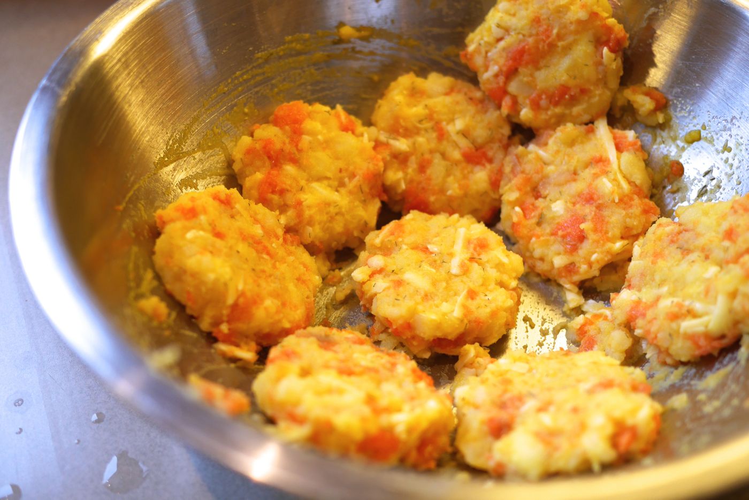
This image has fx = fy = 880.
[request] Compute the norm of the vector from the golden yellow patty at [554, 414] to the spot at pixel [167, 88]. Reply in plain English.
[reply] It comes to 18.9 cm.
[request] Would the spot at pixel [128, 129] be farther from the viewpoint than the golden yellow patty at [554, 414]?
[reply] yep
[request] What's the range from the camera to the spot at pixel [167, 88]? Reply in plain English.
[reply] The spot at pixel [167, 88] sits about 33.8 cm away.
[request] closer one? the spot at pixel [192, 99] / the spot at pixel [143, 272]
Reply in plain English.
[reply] The spot at pixel [143, 272], by the look of it.
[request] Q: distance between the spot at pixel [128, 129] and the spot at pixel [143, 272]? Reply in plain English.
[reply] Looks like 5.8 cm.
